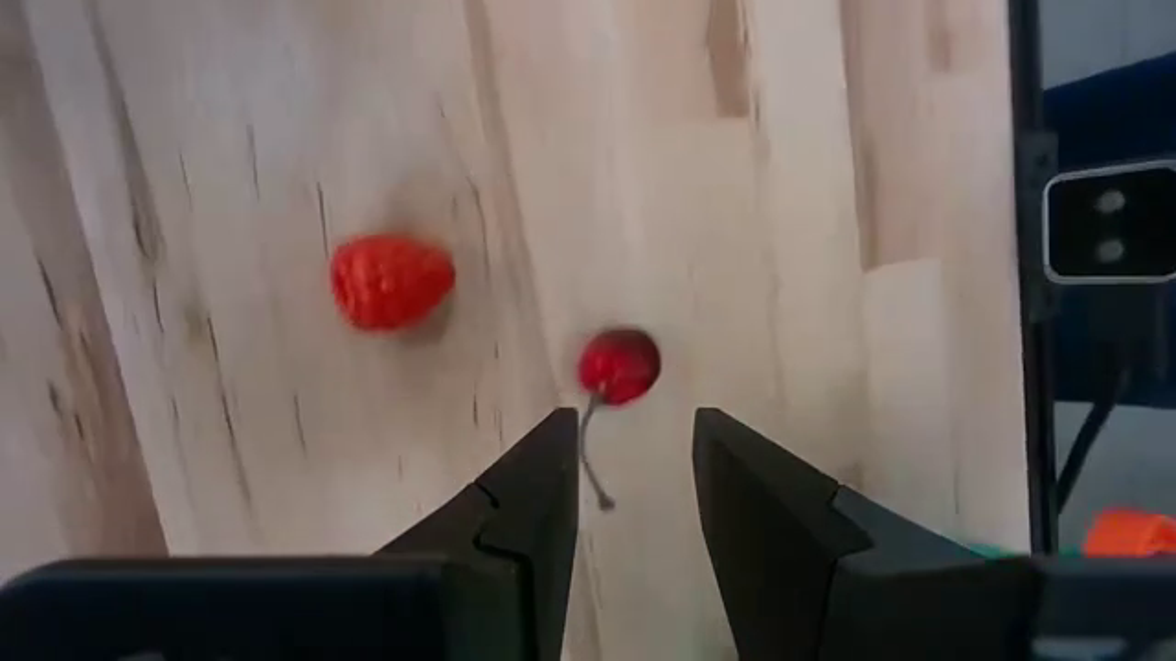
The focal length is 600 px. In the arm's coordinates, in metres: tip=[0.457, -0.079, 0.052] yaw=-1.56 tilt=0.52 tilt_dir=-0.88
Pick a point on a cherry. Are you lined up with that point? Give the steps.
Cherry: pixel (618, 364)
Spot straight below the gripper: (539, 397)
Error right in the picture ≈ 0.018 m
Error up in the picture ≈ 0.010 m
Picture right, in the arm's axes = (cos(yaw), sin(yaw)) = (cos(-1.56), sin(-1.56)) = (0.011, -1.000)
Picture up, in the arm's axes = (-sin(yaw), cos(yaw)) = (1.000, 0.011)
Move = error right * picture right + error up * picture up = 0.018 * (0.011, -1.000) + 0.010 * (1.000, 0.011) = (0.010, -0.018) m
Target = tip + move = (0.457, -0.079) + (0.010, -0.018) = (0.467, -0.097) m
Length of the move = sqrt(0.010^2 + (-0.018)^2) = 0.021 m
Lined up (within 0.02 m)? 0.021 >= 0.02, so no
